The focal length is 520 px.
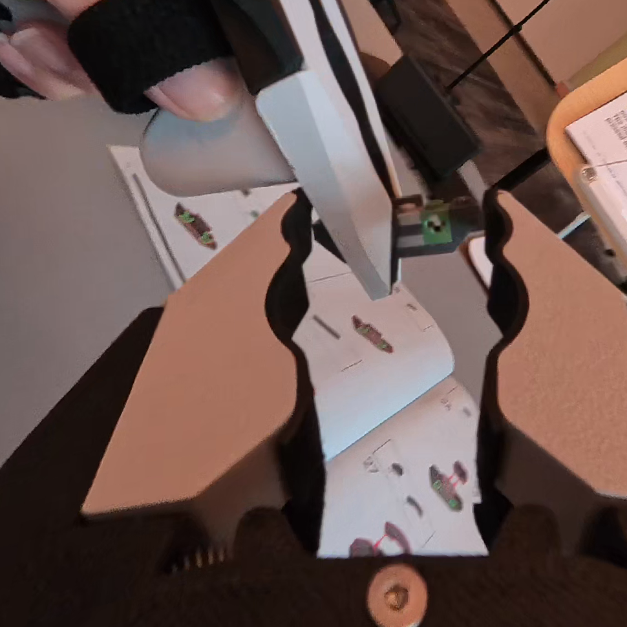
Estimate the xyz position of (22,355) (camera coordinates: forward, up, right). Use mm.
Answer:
(218, -11, -103)

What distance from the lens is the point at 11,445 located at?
20.4 cm

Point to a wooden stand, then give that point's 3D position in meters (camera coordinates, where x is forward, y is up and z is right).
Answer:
[576, 124], at (0.399, 0.165, 0.228)

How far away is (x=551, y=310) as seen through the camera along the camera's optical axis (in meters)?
0.085

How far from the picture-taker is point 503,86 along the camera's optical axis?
4.376 m

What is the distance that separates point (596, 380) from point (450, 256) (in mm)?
411

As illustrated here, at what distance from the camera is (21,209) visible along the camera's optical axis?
0.242m

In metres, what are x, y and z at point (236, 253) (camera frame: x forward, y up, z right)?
(0.109, 0.013, -0.014)

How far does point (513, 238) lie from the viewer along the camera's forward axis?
103mm

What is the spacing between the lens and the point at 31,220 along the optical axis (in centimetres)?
24.3

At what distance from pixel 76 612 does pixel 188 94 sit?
0.355 ft

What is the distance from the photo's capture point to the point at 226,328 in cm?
9.3

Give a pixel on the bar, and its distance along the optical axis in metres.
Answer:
(434, 226), 0.140 metres

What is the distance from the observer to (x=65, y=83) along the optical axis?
0.161m
